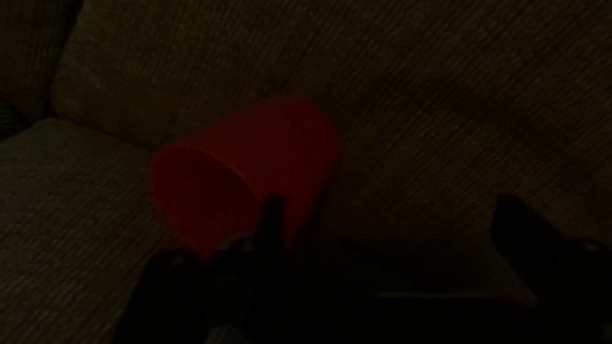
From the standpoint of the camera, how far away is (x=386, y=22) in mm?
199

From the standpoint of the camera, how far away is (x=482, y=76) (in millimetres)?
201

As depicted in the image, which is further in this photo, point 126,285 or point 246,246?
point 126,285

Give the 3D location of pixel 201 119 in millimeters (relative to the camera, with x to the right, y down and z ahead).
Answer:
(-66, -33, 248)

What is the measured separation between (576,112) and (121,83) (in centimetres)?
26.8

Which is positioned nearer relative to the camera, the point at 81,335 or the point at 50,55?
the point at 81,335

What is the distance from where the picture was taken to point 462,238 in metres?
0.249

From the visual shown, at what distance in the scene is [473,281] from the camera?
0.264m

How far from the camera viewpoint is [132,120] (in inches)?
10.29

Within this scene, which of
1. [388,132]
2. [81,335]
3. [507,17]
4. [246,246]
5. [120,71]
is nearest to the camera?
[246,246]

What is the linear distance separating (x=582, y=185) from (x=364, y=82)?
0.139 metres

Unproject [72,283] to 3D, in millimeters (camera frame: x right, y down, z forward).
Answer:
(-105, 50, 177)

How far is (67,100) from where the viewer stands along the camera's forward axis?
272 millimetres

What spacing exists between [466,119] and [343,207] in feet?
0.307

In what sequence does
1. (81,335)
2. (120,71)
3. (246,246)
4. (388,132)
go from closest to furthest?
(246,246) < (81,335) < (388,132) < (120,71)

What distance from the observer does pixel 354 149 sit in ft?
0.767

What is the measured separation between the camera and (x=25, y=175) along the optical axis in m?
0.217

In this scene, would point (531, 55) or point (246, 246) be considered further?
point (531, 55)

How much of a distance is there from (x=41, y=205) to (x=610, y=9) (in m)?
0.295

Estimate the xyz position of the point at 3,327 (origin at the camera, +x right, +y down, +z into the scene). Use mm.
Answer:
(-122, 63, 160)

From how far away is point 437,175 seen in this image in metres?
0.232

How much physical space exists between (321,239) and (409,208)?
6.4 cm

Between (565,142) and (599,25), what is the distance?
61 mm
